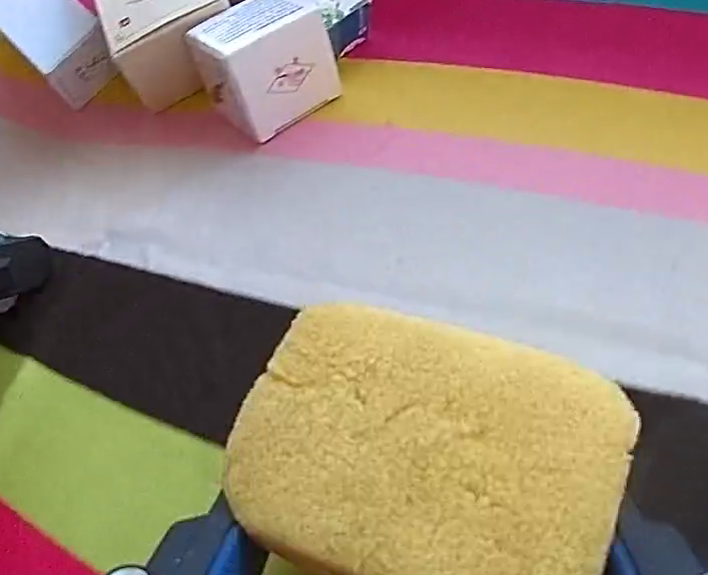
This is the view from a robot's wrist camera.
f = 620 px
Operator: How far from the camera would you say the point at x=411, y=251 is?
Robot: Around 6.8 in.
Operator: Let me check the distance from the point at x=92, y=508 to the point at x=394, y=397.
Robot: Around 3.8 in.
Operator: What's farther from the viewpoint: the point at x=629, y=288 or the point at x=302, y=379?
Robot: The point at x=629, y=288.
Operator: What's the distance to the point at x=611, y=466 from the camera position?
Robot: Around 3.2 in.
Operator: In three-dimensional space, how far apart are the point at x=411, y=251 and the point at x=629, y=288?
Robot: Around 2.4 in.
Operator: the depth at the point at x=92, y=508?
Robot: Around 5.6 in.
